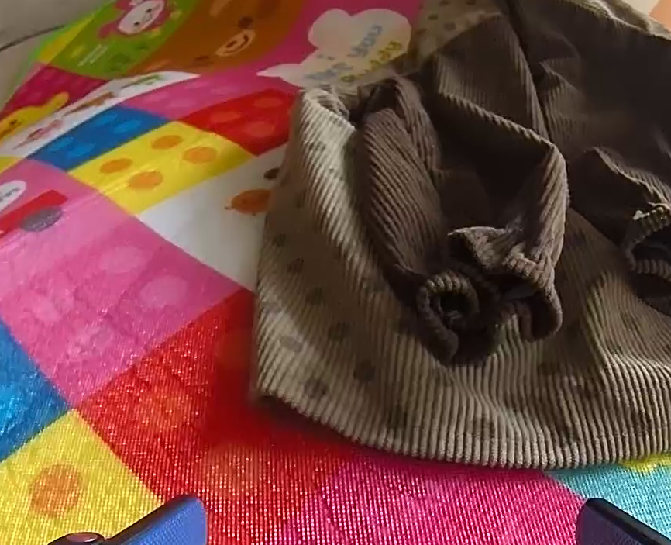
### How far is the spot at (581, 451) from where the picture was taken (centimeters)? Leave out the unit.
19.9

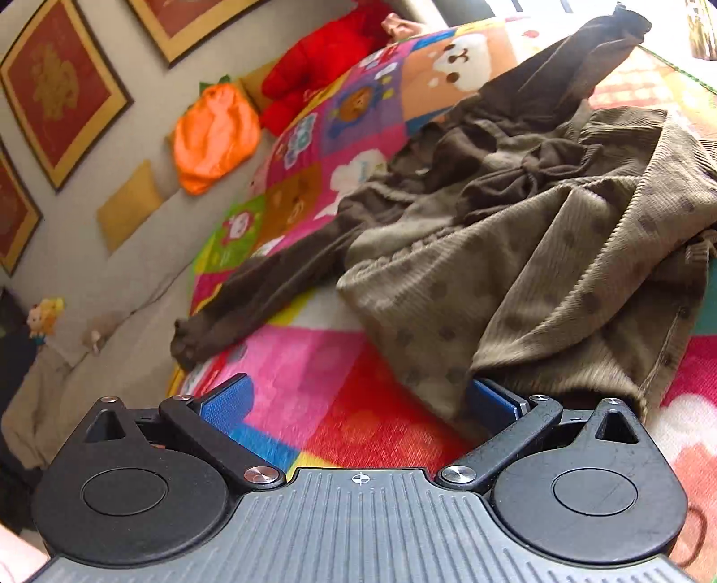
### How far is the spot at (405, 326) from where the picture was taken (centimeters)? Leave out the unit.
18.6

